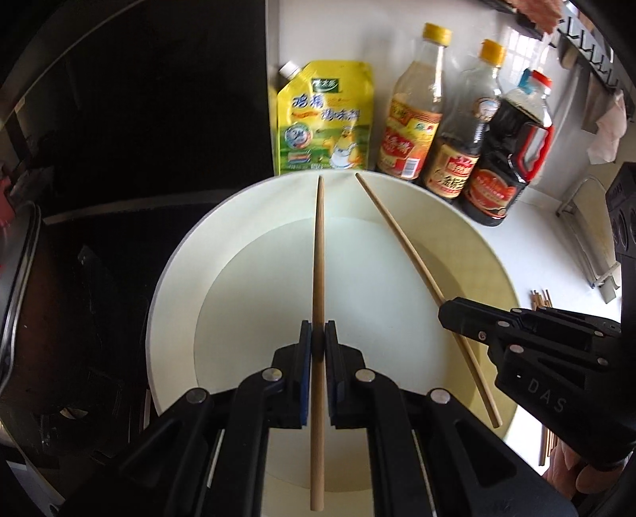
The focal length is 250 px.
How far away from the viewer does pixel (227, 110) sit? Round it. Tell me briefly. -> The range from the camera to pixel (227, 110) is 8 in.
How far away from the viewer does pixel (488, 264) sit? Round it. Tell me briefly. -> The range from the camera to pixel (488, 264) is 7 in.
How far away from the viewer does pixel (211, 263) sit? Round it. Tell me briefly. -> The range from the camera to pixel (211, 263) is 8 in.
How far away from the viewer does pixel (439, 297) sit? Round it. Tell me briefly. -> The range from the camera to pixel (439, 297) is 6 in.
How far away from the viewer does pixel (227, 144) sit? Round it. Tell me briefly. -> The range from the camera to pixel (227, 144) is 10 in.
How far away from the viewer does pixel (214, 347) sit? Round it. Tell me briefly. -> The range from the camera to pixel (214, 347) is 7 in.
